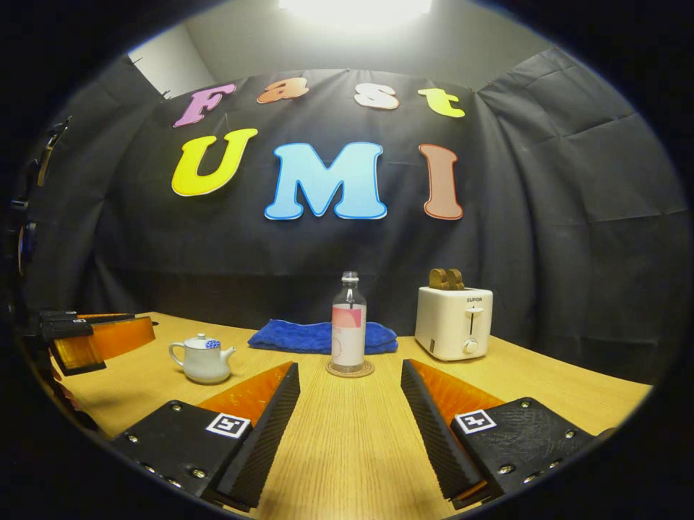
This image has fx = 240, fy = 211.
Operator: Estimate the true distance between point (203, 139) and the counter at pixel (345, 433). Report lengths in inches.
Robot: 41.2 inches.
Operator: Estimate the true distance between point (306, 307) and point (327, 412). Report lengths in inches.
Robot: 15.9 inches.
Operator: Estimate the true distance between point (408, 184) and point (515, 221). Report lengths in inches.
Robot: 16.9 inches.
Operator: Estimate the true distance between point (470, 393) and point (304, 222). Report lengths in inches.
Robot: 23.9 inches.
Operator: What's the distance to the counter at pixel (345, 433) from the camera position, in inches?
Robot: 7.2 inches.
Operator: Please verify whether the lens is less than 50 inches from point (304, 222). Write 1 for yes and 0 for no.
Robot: 1
